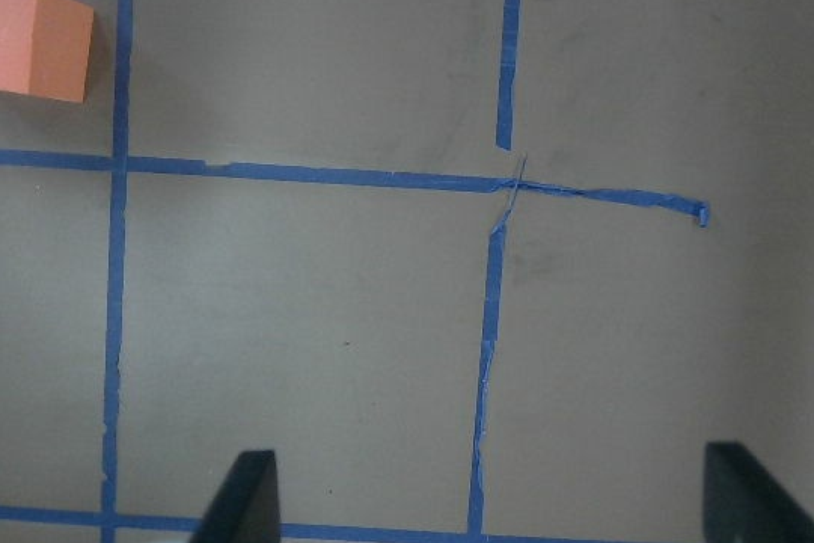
**In the wrist camera's image, what's the vertical gap between the orange block and the gripper's pointing direction, in centimetres? No need to be exact. Tell me briefly.**
Should be 13 centimeters up.

**Should the jaws be shifted right to match up with the orange block?**
no

**The orange block — how far ahead of the fingertips along the approach axis, in centimetres? No need to be exact. Tell me briefly.**
23 centimeters forward.

